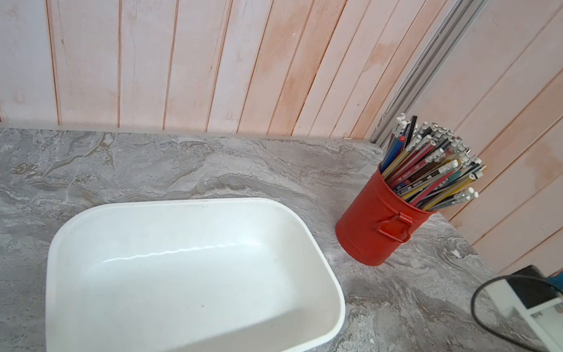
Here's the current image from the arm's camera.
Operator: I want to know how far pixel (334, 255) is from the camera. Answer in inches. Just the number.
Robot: 16.2
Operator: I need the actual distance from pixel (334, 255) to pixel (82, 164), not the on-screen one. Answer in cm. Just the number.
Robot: 34.4
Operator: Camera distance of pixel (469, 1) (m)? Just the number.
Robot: 0.621
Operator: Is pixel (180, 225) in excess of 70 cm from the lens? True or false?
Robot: false
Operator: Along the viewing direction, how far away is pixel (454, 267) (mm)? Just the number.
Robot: 514
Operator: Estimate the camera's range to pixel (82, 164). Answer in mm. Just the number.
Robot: 355
